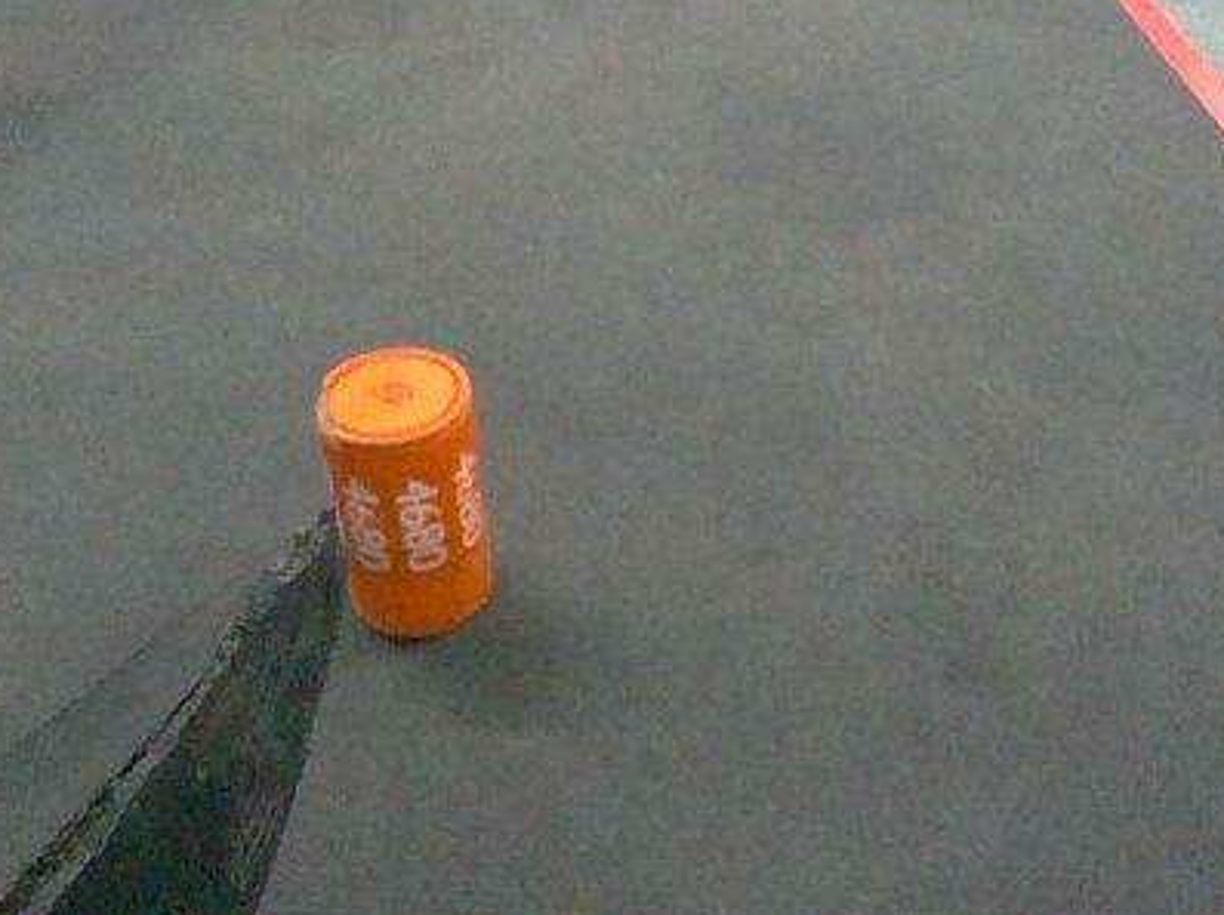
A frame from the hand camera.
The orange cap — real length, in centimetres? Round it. 9 centimetres
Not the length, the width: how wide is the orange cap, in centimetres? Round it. 4 centimetres
